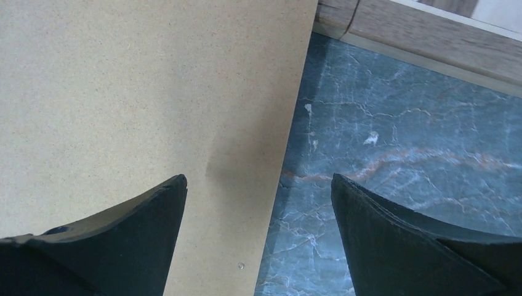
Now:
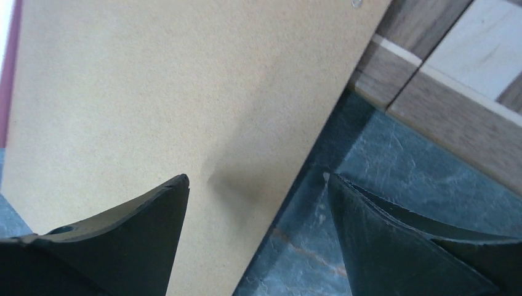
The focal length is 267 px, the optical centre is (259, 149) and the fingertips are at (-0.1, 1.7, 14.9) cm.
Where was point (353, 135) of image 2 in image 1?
[318, 65]
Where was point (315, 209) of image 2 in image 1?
[308, 138]
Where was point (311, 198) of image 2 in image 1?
[301, 130]
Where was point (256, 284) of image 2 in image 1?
[278, 226]
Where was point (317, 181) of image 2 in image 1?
[301, 113]
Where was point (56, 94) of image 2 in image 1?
out of view
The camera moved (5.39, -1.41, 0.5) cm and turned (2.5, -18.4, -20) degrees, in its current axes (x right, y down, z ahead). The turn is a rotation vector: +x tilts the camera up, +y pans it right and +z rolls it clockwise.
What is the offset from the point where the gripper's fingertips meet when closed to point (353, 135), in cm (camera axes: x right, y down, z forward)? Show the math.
Same point in image 1: (318, 65)
Lens distortion: small
Corrected for the turn = (318, 65) rotated by (-2.5, 18.4, 20) degrees = (444, 111)
Disparity in x = 444 - 353 = 91 px
Pixels from centre = 444 - 259 = 185 px
Depth = (focal length * move right - pixels from centre * move ahead) / disparity = (267 * 5.39 - 185 * 0.5) / 91 = (1439.13 - 92.5) / 91 = 1346.63 / 91 = 14.8 cm
Right of the camera = (x - centre x) * depth / focal length = (353 - 259) * 14.8 / 267 = 5.2 cm
Down from the camera = (y - centre y) * depth / focal length = (135 - 149) * 14.8 / 267 = -0.8 cm
Offset = (right, down, depth) - fingertips = (5.2, -0.8, 14.8) - (-0.1, 1.7, 14.9) = (5.3, -2.5, -0.1) cm
Would the fingertips close on that exact spot? no
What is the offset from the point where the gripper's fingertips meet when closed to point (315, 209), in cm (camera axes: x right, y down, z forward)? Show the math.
Same point in image 1: (308, 138)
Lens distortion: small
Corrected for the turn = (308, 138) rotated by (-2.5, 18.4, 20) degrees = (403, 185)
Disparity in x = 403 - 315 = 88 px
Pixels from centre = 403 - 259 = 144 px
Depth = (focal length * move right - pixels from centre * move ahead) / disparity = (267 * 5.39 - 144 * 0.5) / 88 = (1439.13 - 72) / 88 = 1367.13 / 88 = 15.5 cm
Right of the camera = (x - centre x) * depth / focal length = (315 - 259) * 15.5 / 267 = 3.3 cm
Down from the camera = (y - centre y) * depth / focal length = (209 - 149) * 15.5 / 267 = 3.5 cm
Offset = (right, down, depth) - fingertips = (3.3, 3.5, 15.5) - (-0.1, 1.7, 14.9) = (3.4, 1.8, 0.6) cm
Would the fingertips close on that exact spot? maybe
